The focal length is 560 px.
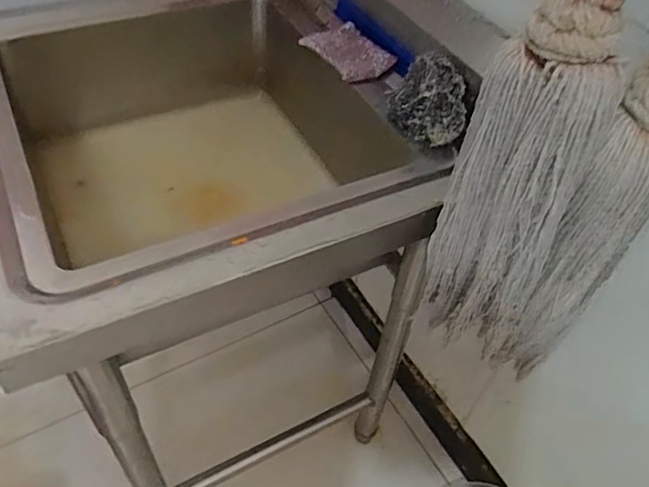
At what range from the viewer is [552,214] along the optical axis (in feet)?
1.63

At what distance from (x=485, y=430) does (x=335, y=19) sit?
75.3 cm

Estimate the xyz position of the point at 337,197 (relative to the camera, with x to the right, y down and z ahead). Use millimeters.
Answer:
(14, -50, 607)

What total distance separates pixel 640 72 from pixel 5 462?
3.910ft

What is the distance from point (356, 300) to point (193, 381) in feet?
1.41

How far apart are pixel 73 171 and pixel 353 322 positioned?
70.0 centimetres

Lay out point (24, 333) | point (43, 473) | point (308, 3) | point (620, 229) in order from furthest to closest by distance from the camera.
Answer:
point (43, 473) → point (308, 3) → point (620, 229) → point (24, 333)

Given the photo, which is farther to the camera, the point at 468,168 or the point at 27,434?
the point at 27,434

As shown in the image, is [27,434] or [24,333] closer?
[24,333]

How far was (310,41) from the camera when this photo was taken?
77.7cm

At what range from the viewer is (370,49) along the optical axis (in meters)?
0.77

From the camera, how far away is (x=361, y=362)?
4.209 ft

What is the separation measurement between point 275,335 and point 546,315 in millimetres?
840

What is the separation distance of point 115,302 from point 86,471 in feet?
2.49

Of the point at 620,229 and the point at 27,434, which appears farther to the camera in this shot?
the point at 27,434

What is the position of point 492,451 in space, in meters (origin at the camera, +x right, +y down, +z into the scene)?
(0.307, 0.379, 1.022)

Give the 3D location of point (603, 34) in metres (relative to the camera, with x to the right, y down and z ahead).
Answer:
(0.211, -0.157, 0.423)

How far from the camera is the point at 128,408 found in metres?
0.64

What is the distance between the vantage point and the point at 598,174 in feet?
1.63

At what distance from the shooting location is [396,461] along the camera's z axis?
3.750ft

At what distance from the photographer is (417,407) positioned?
1177 millimetres

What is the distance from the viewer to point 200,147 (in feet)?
3.15

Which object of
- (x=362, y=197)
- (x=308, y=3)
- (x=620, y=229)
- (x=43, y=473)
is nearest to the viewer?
(x=620, y=229)
